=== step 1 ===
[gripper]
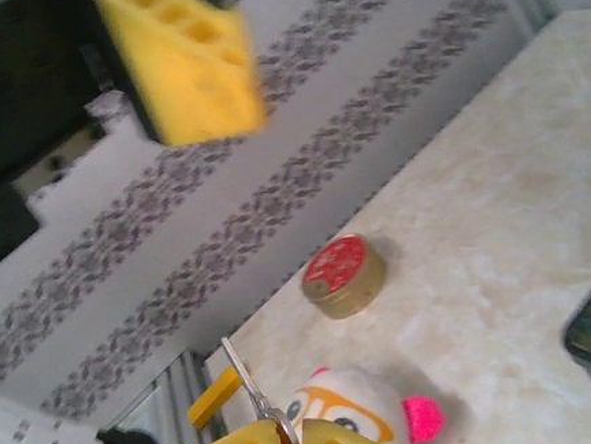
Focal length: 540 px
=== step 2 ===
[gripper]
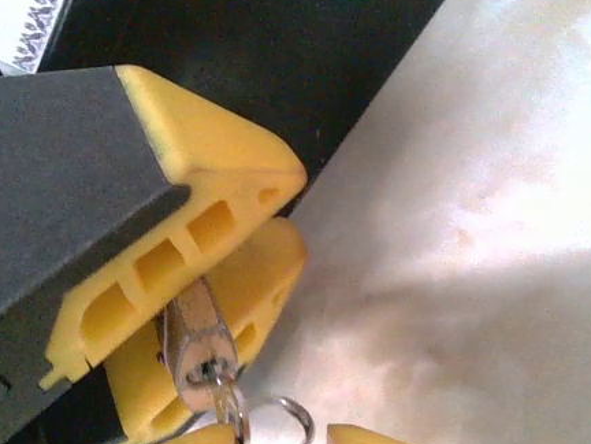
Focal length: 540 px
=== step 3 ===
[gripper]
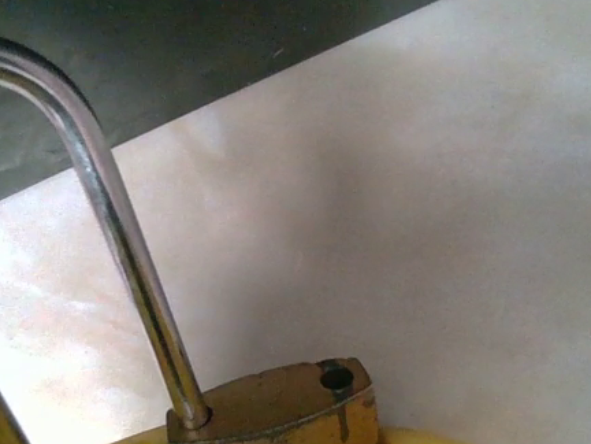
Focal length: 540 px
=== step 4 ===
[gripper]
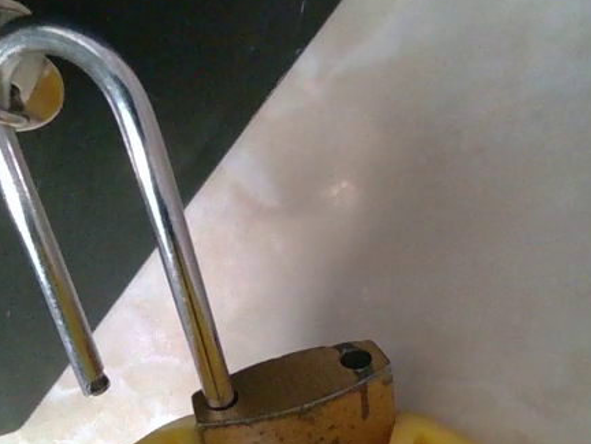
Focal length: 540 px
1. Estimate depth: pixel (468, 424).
It's about 9.0 centimetres away.
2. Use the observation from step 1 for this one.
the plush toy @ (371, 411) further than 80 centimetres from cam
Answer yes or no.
no
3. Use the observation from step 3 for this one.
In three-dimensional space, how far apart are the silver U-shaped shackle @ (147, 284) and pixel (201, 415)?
Estimated: 2.3 centimetres.
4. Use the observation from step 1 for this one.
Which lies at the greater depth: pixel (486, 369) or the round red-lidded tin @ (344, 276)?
The round red-lidded tin @ (344, 276) lies farther out.
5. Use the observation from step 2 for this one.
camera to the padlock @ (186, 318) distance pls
About 9.8 centimetres.
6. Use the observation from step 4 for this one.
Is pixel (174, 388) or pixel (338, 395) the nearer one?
It looks like pixel (338, 395) is nearer.
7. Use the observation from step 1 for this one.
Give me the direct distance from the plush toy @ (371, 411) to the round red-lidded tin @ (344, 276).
roughly 21.6 centimetres
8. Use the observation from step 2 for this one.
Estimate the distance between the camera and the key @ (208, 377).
The camera is 10.5 centimetres from the key @ (208, 377).
